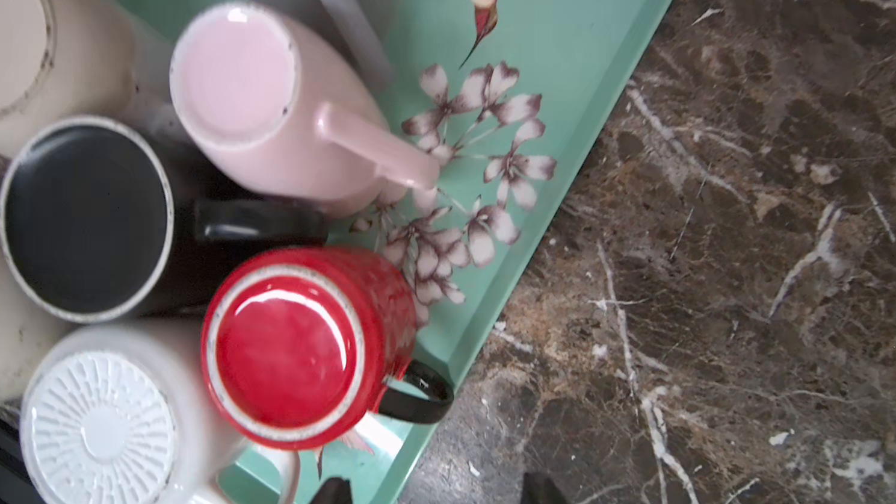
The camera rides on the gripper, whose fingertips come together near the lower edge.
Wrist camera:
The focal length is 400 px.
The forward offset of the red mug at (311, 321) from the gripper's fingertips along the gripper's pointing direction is 77 millimeters.
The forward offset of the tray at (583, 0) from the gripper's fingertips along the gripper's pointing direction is 221 millimeters.
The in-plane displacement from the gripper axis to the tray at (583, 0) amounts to 87 millimeters to the right and 113 millimeters up.
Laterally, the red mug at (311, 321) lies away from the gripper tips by 52 millimeters to the left.
